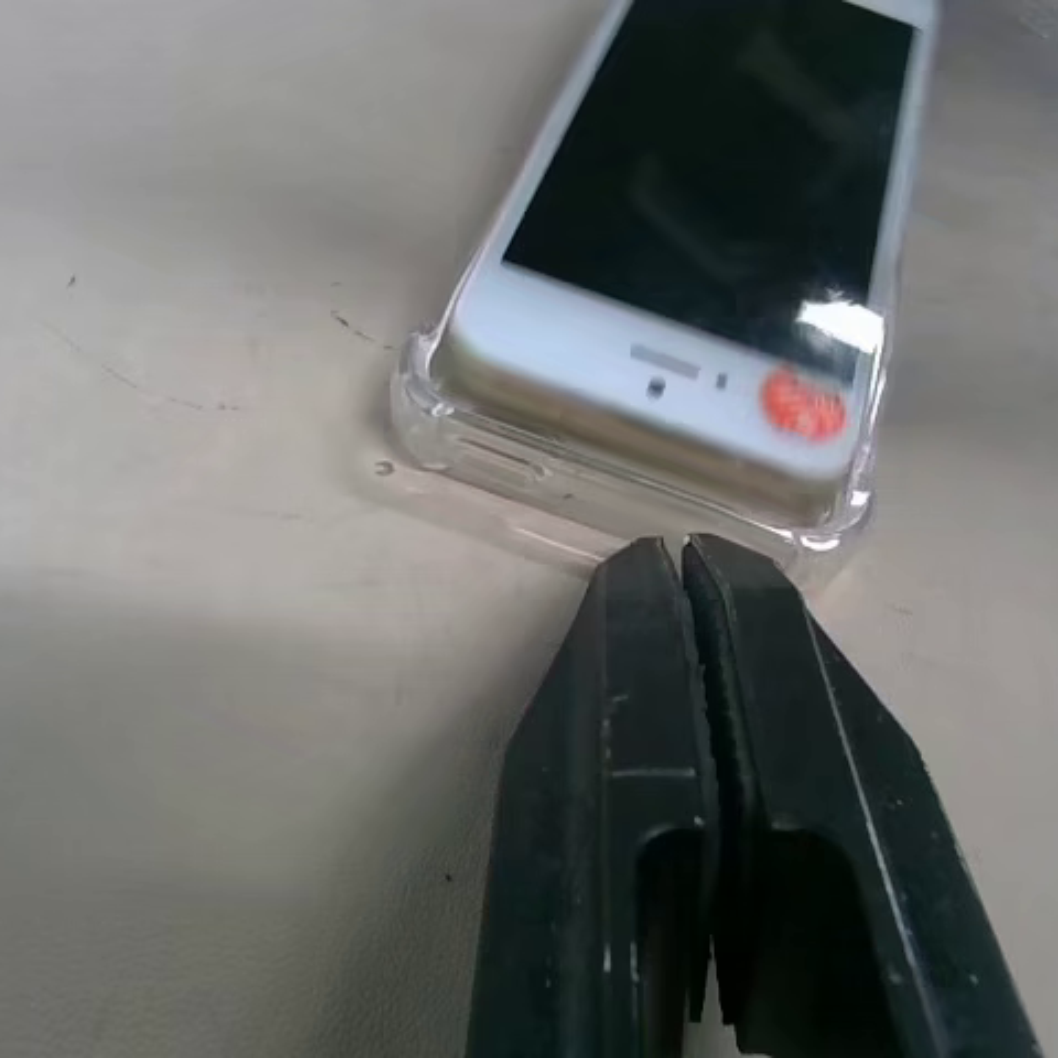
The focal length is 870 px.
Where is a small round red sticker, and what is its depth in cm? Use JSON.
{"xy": [803, 408], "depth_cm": 10.8}
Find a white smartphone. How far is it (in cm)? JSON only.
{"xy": [679, 276], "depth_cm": 11.5}
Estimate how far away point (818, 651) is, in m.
0.070
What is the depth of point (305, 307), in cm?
11.6
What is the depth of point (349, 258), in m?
0.121
